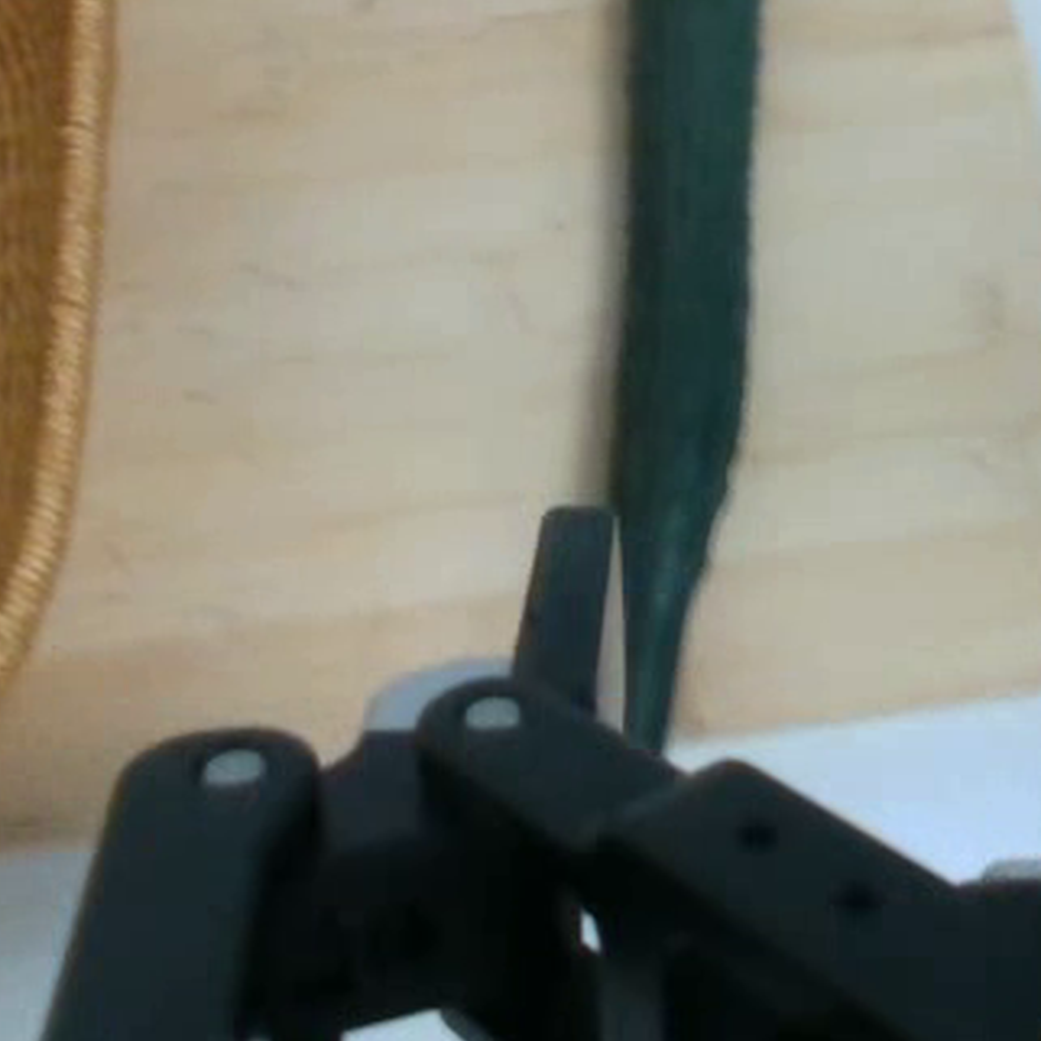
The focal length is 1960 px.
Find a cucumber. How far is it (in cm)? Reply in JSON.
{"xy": [685, 144], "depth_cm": 53.0}
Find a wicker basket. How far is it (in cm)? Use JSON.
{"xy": [1, 371], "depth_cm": 51.8}
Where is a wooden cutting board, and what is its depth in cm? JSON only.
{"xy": [371, 202], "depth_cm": 55.4}
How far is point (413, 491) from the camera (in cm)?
52.6
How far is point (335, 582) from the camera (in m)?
0.516
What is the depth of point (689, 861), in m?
0.113
